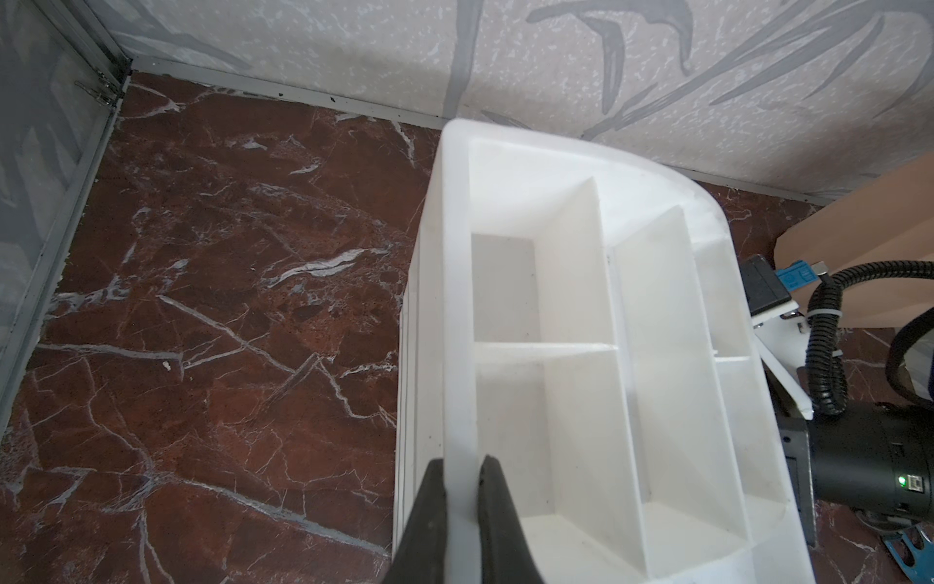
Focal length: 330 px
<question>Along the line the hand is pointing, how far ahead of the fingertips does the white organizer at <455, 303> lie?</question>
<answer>~1.5 cm.</answer>
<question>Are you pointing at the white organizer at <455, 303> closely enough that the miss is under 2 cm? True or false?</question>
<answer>False.</answer>
